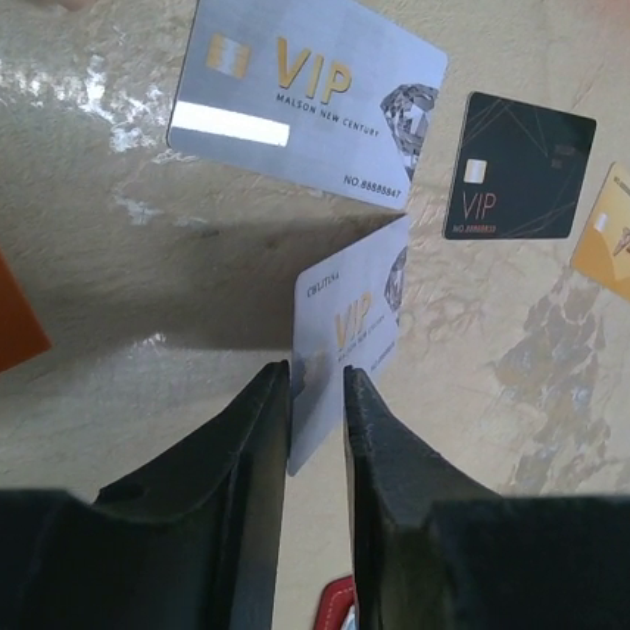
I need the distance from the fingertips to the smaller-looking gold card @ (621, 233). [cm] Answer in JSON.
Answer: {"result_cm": 21.6}
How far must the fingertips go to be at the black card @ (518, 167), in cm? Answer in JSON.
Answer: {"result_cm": 13.1}
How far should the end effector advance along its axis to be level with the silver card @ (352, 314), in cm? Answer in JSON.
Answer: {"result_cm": 2.7}
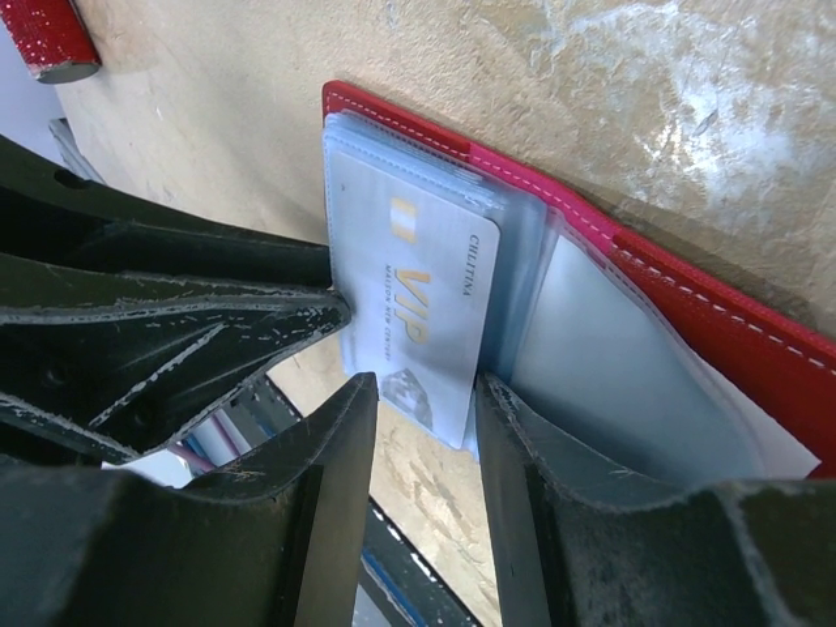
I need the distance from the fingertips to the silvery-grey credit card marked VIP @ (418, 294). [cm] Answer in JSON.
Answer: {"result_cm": 2.7}
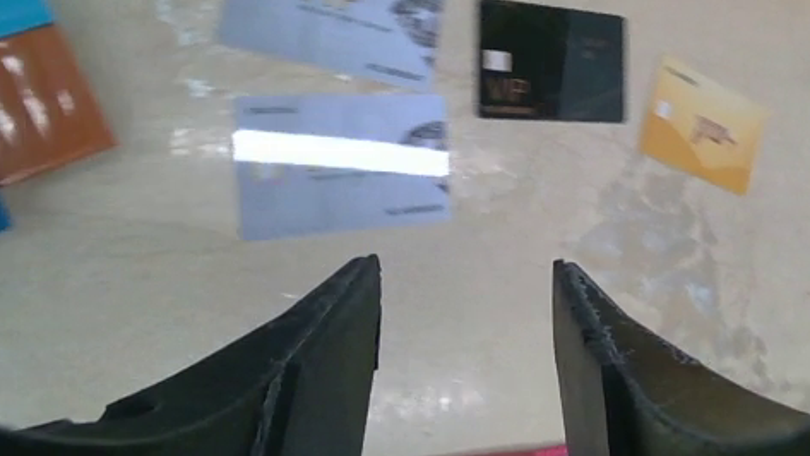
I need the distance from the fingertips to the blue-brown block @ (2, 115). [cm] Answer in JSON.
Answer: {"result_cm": 14.0}
